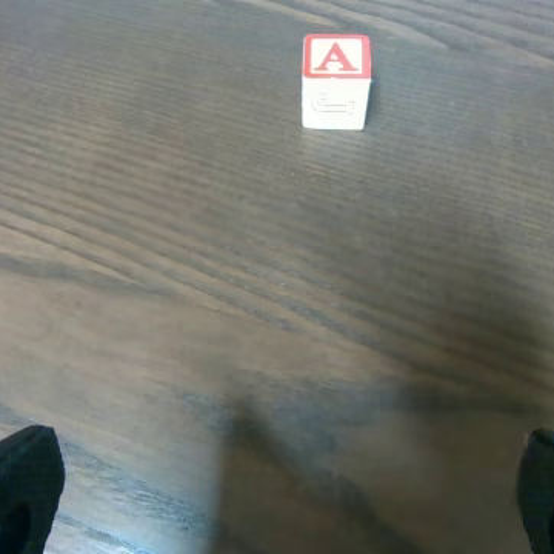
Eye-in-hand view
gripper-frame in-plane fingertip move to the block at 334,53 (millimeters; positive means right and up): (+23, +64)
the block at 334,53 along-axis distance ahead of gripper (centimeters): 17.3
